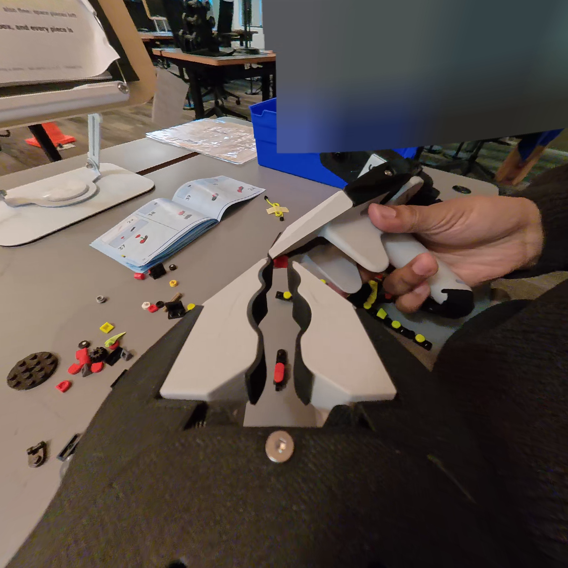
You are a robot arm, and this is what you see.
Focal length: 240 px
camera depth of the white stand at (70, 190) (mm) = 378
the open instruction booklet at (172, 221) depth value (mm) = 323
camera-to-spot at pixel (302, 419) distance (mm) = 185
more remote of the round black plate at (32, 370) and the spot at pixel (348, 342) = round black plate at (32, 370)
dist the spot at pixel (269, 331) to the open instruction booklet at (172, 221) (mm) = 209
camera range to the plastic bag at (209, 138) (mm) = 601
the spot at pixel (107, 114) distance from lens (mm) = 3083
